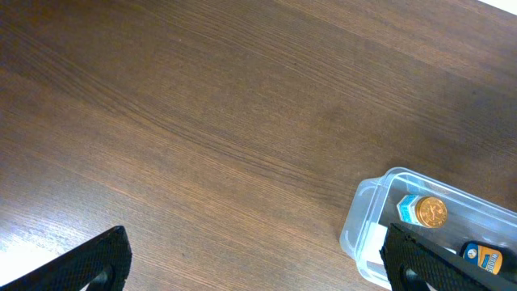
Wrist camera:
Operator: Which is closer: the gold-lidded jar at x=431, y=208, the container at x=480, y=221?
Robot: The gold-lidded jar
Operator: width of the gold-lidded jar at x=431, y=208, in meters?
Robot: 0.042 meters
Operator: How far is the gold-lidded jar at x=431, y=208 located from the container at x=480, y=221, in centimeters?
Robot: 13.0 centimeters
